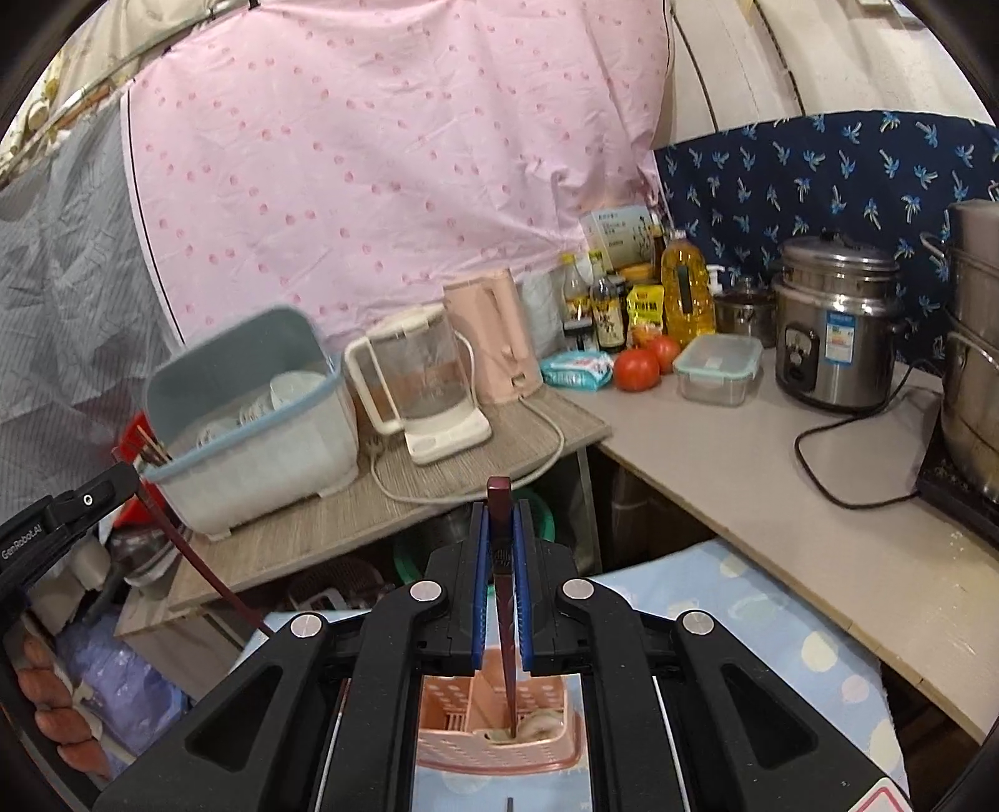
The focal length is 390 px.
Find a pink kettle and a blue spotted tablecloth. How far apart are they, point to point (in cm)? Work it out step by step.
Pink kettle: at (494, 338), depth ~ 67.2 cm
Blue spotted tablecloth: at (750, 600), depth ~ 31.1 cm
Difference across the image ~ 43.0 cm
Depth difference = 67.2 - 31.1 = 36.1 cm
Distance = sqrt(difference across the image**2 + depth difference**2) = sqrt(43.0**2 + 36.1**2) = 56.1 cm
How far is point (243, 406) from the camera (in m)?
0.674
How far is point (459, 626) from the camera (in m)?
0.069
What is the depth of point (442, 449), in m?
0.604
